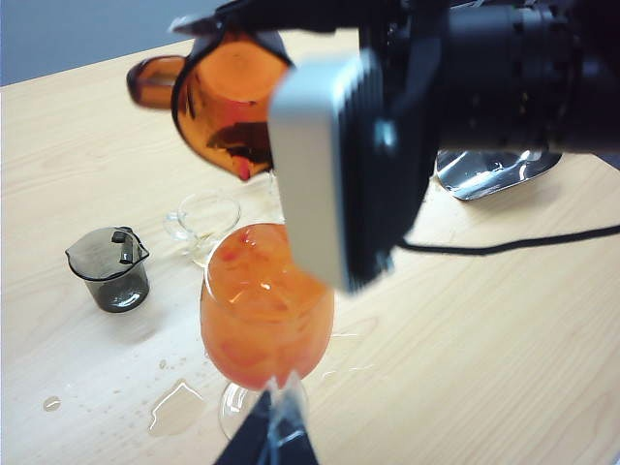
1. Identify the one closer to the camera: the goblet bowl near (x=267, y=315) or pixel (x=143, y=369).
The nearer to the camera, of the goblet bowl near (x=267, y=315) and pixel (x=143, y=369), is the goblet bowl near (x=267, y=315).
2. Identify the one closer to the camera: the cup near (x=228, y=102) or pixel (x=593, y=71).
The nearer to the camera, of the cup near (x=228, y=102) and pixel (x=593, y=71), is pixel (x=593, y=71).
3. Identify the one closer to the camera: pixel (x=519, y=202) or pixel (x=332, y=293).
The nearer to the camera, of pixel (x=519, y=202) and pixel (x=332, y=293), is pixel (x=332, y=293).
